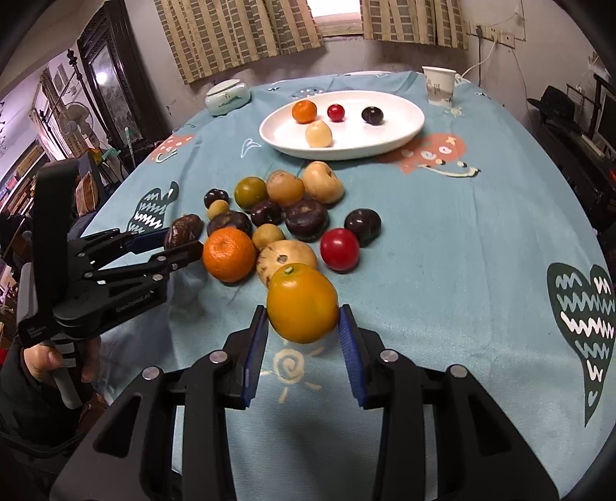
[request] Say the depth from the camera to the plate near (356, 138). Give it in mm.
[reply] 308 mm
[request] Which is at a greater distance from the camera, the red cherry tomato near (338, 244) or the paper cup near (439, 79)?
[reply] The paper cup
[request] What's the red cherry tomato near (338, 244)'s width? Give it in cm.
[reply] 3.0 cm
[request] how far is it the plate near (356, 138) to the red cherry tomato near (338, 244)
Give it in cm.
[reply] 21.2 cm
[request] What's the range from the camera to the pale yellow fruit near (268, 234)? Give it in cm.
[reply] 20.5 cm
